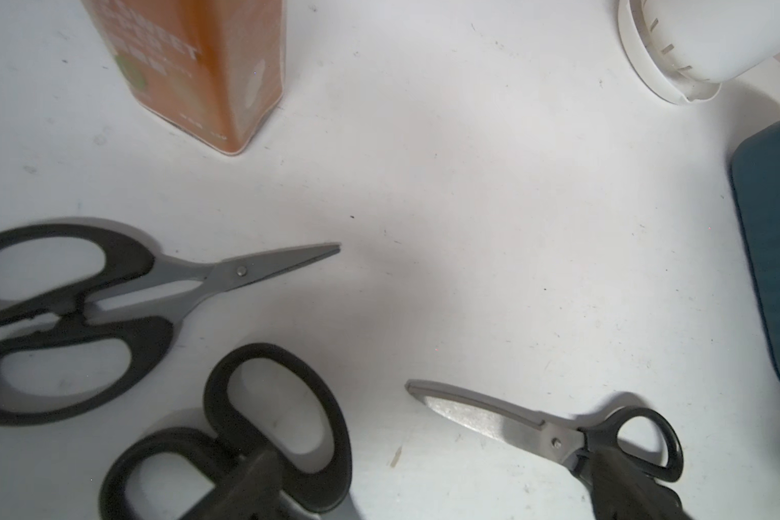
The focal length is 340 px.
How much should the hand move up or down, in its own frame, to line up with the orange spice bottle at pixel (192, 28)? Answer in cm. The up/down move of the end effector in its own frame that lines it up with the orange spice bottle at pixel (192, 28) is 10.0 centimeters up.
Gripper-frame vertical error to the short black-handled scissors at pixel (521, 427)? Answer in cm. The up/down offset of the short black-handled scissors at pixel (521, 427) from the tool axis, in gripper coordinates, is 5.3 centimeters down.
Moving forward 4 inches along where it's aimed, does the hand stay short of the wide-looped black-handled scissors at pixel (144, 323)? nope
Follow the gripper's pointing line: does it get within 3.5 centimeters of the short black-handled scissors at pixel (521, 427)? nope
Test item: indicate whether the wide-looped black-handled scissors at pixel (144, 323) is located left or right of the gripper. My answer: left.
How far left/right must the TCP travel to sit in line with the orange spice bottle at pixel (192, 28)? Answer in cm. For the orange spice bottle at pixel (192, 28): 6.4 centimeters to the left.
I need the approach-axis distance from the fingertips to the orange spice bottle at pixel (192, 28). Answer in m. Close to 0.044 meters.
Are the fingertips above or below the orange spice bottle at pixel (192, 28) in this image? In the image, the fingertips are below the orange spice bottle at pixel (192, 28).
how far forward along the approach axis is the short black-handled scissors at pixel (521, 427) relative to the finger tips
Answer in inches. 2.2 inches ahead.
